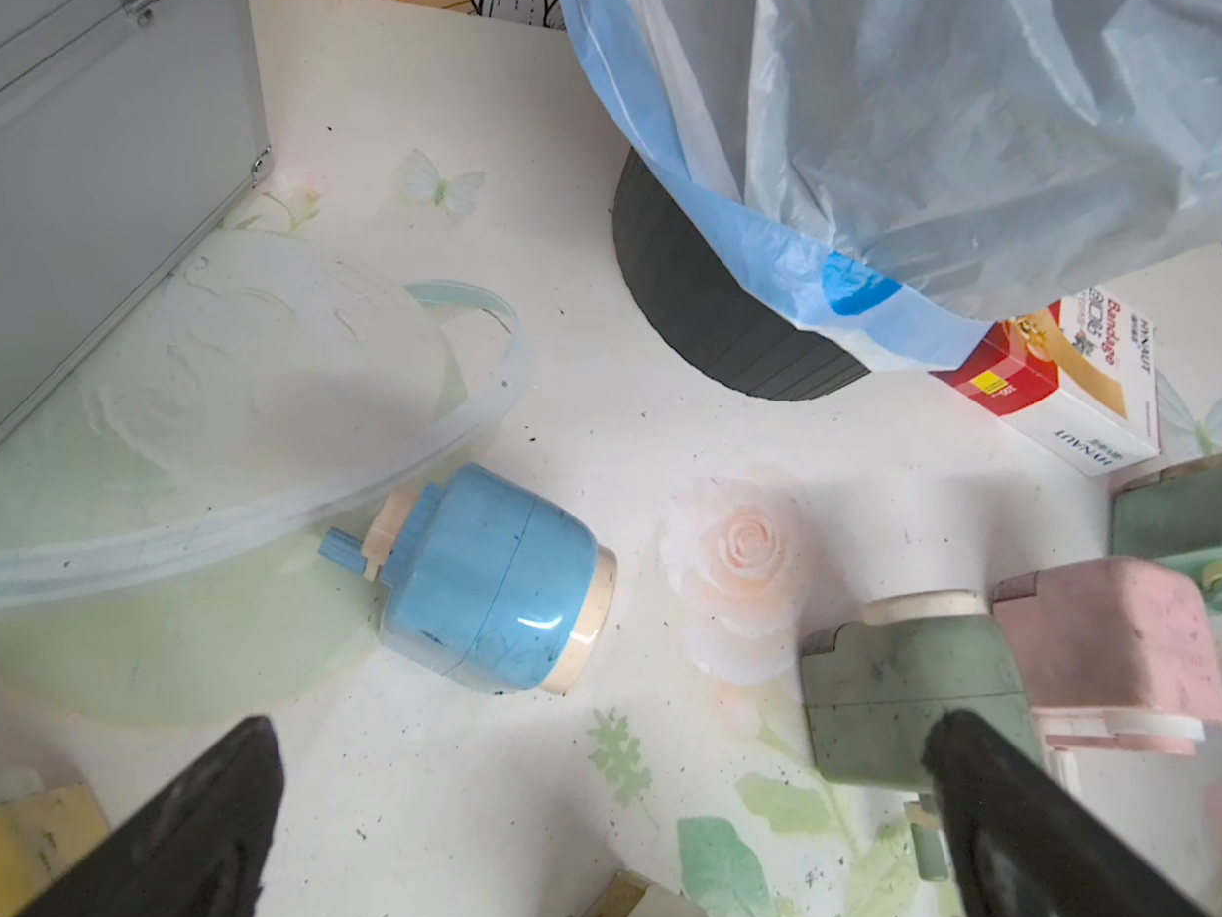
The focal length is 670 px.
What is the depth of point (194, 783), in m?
0.08
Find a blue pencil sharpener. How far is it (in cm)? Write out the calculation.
Location: (495, 568)
Edge pixels: (372, 526), (595, 638)
Apparent size = sqrt((595 - 372)^2 + (638 - 526)^2) = 250 px
Actual size: about 7.9 cm
Distance = focal length * actual size / apparent size = 670 * 7.9 / 250 = 21.2 cm
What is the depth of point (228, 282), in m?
0.30
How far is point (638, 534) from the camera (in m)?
0.32
